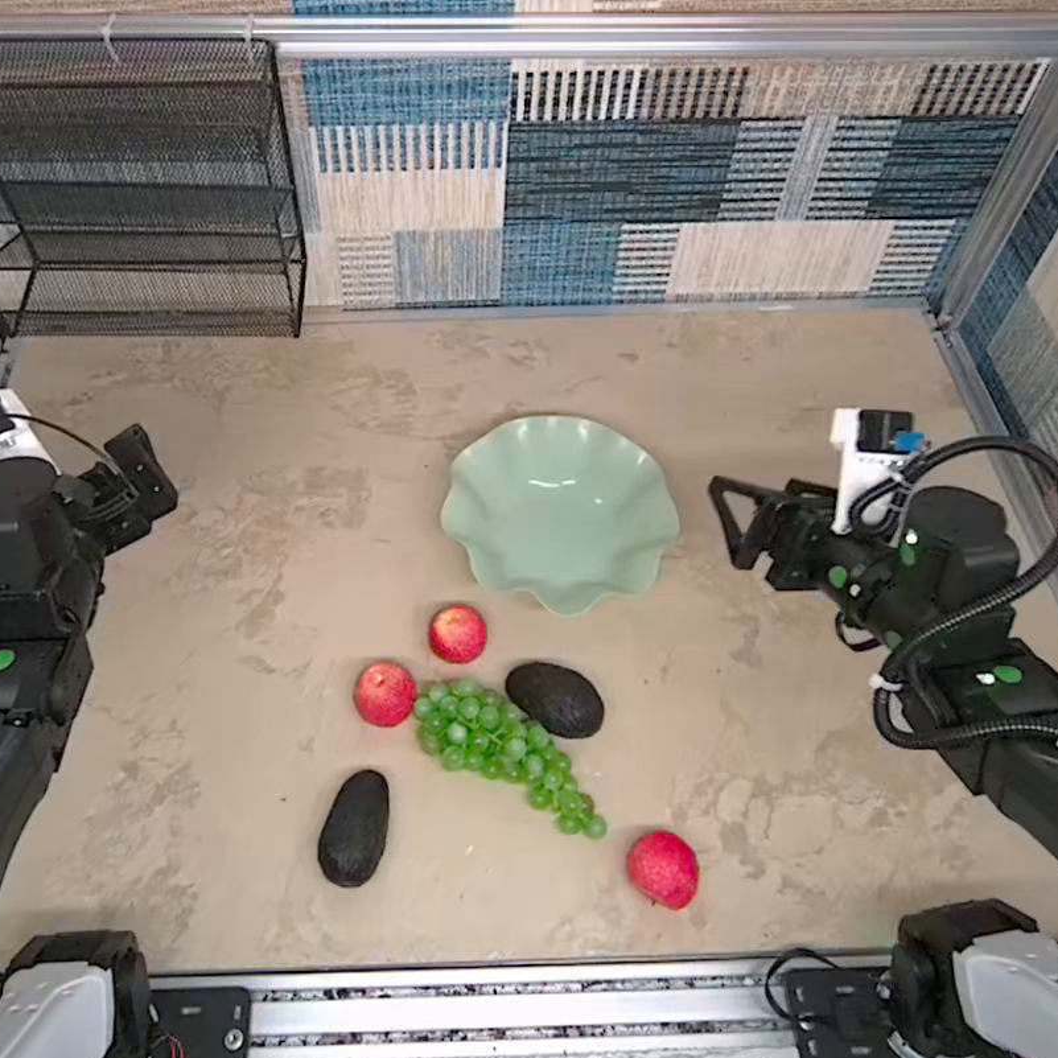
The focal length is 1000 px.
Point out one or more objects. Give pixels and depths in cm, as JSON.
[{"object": "black wire mesh shelf", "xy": [79, 185], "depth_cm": 112.5}]
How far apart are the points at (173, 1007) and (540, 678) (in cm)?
38.5
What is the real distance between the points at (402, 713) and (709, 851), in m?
0.282
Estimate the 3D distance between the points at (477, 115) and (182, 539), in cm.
54.3
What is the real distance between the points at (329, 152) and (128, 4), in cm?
25.2
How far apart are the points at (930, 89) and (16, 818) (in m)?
1.056
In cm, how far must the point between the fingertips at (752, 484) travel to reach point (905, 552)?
18.9
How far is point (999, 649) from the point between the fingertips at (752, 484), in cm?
22.7
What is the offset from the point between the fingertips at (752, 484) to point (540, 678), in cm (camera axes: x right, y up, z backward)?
-16.6, -17.8, -6.9
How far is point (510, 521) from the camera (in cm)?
103.6
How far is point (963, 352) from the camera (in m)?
1.250
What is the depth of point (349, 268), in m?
1.225
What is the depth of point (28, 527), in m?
0.583
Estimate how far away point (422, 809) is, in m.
0.861
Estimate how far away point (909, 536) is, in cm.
63.4
